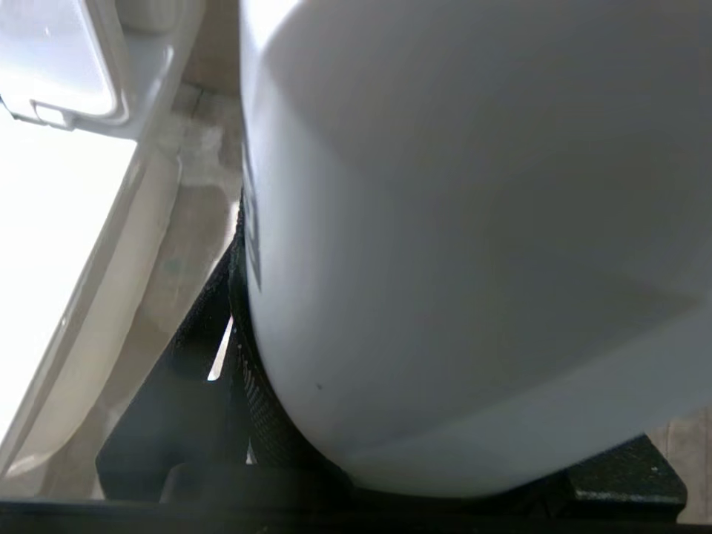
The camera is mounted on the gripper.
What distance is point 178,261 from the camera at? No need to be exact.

0.78 meters

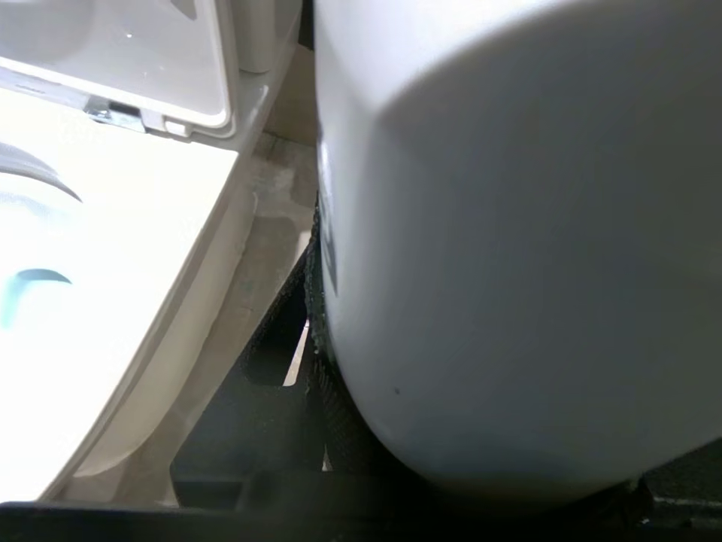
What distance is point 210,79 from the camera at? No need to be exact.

0.43 meters

